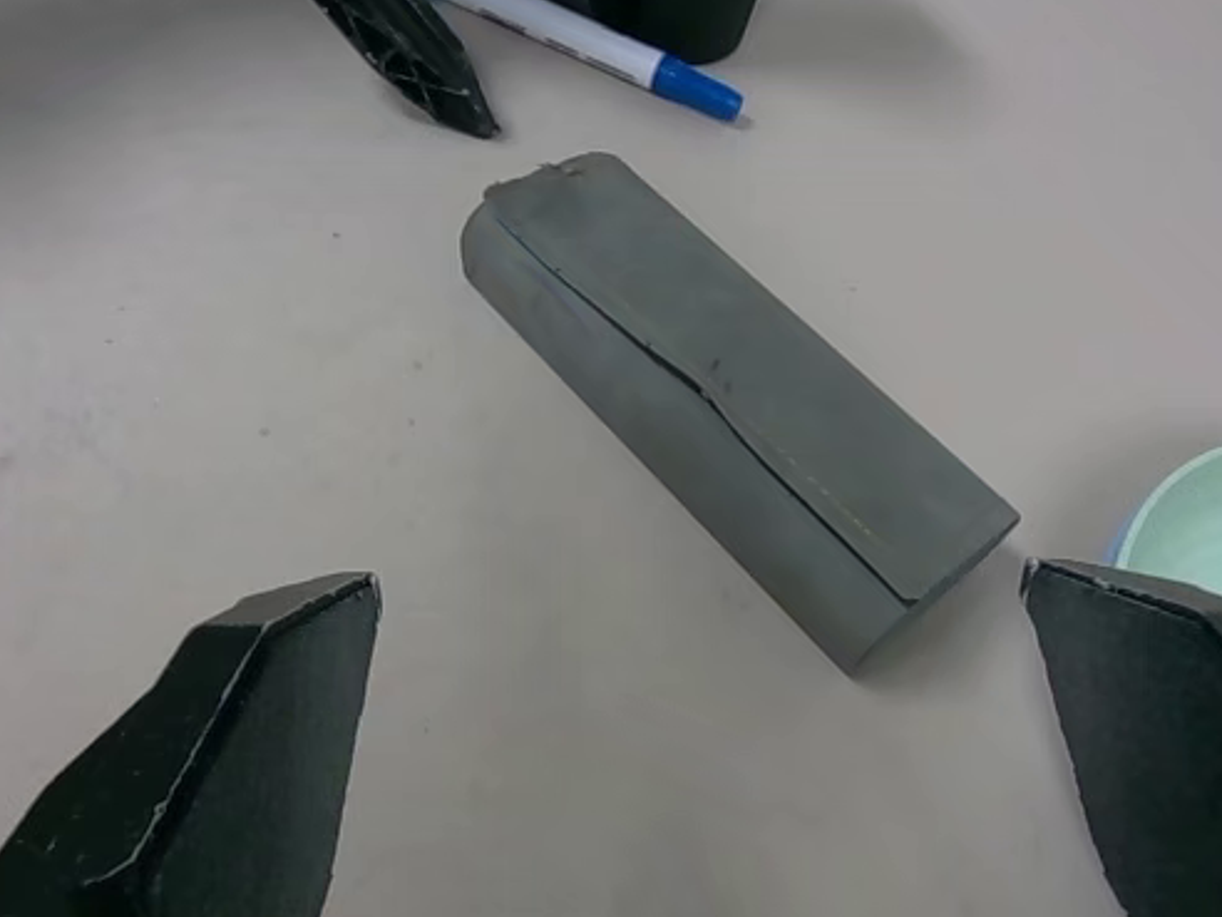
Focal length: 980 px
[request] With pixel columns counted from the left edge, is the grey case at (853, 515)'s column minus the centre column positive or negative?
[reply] positive
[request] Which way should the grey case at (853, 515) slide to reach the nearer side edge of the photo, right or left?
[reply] right
